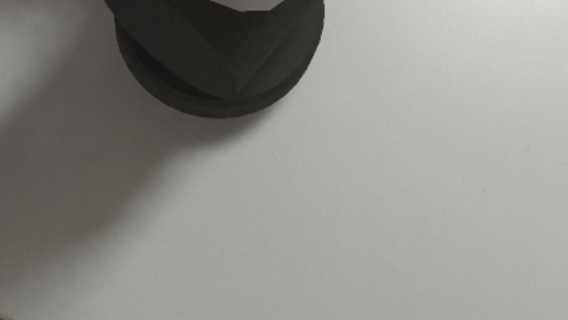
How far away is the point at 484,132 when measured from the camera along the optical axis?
73.8cm

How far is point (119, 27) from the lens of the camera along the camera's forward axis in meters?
0.69

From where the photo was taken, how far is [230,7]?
1.920ft

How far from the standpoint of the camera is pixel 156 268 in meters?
0.69

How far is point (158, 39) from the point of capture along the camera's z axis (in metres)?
0.64

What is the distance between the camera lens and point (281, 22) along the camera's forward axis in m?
0.62

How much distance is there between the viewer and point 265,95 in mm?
689
